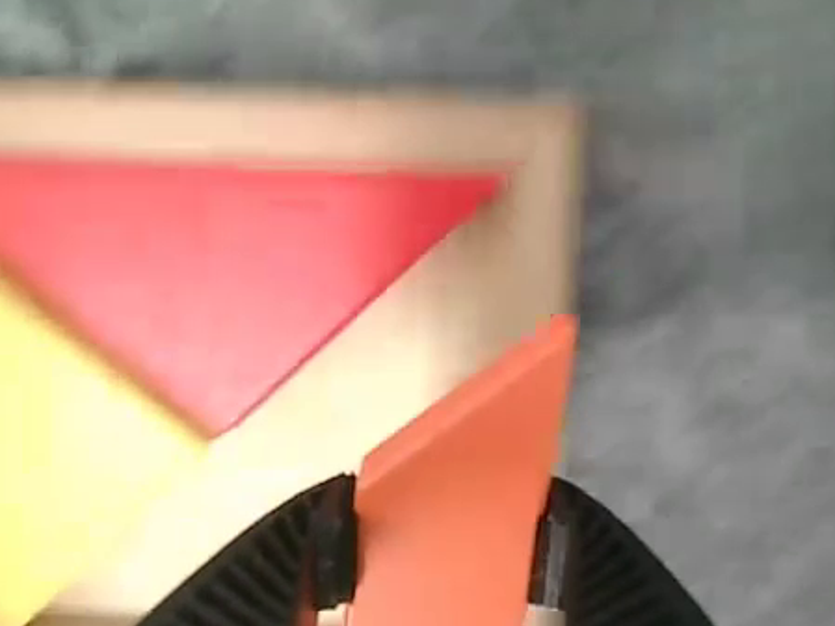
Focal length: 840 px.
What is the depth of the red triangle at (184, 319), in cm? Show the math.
True size ≈ 4.4 cm
Edges: (181, 416), (190, 163)
Apparent size = √((190 - 181)² + (416 - 163)²) = 253 px
Distance from the camera = focal length · true size / apparent size = 840 · 4.4 / 253 = 14.6 cm
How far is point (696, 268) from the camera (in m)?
0.144
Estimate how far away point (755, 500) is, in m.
0.164
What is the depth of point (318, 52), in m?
0.132
